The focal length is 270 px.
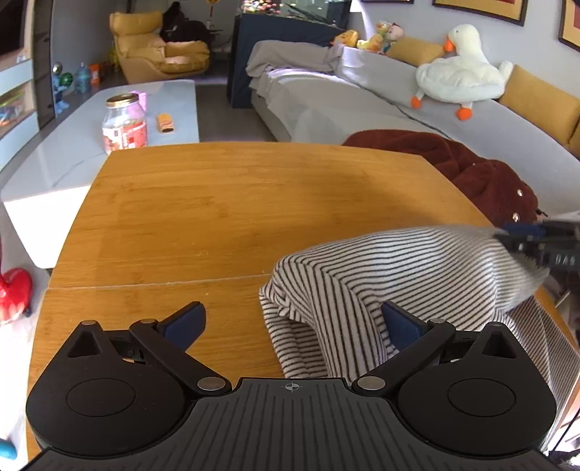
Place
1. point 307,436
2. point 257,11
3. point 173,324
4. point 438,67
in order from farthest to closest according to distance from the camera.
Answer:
point 257,11, point 438,67, point 173,324, point 307,436

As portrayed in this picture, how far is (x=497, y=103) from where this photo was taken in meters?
0.806

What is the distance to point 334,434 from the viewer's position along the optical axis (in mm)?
42

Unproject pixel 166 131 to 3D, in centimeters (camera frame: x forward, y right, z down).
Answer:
(68.8, -36.4, -31.8)

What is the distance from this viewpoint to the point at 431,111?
1.122m

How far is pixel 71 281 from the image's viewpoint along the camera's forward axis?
17.4 centimetres

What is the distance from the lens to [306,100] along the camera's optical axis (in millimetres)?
1131

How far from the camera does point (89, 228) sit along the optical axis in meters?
0.222

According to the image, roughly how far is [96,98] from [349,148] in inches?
51.85

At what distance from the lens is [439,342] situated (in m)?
0.079

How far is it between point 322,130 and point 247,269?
2.926 feet

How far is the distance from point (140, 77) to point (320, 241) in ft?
7.402

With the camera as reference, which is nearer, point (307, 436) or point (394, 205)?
point (307, 436)

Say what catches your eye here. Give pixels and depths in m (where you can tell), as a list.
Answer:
- black-and-white striped garment (398, 268)
- wooden table (217, 202): 0.286 m
- jar (124, 123): 0.511 m
- grey sofa (362, 104): 1.144 m
- white goose plush (460, 73): 0.904 m
- white coffee table (73, 145): 0.585 m

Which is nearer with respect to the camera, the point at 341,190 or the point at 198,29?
the point at 341,190

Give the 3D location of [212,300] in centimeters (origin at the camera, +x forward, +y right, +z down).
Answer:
(19.5, -5.9, 4.5)

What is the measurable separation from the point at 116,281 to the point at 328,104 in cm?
113.0

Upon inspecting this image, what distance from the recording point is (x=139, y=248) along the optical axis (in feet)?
0.716
